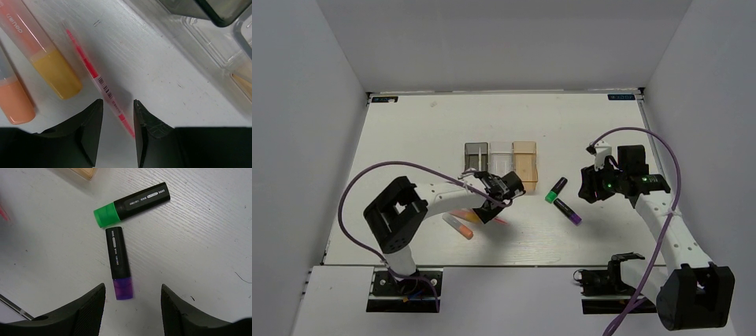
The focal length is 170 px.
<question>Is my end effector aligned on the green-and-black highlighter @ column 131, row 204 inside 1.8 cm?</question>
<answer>Yes.</answer>
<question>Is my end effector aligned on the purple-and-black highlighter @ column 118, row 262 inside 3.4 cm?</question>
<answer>No.</answer>
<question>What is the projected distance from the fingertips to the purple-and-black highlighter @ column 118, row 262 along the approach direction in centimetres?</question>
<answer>8 cm.</answer>
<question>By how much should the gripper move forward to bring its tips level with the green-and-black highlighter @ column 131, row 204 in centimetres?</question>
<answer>13 cm.</answer>
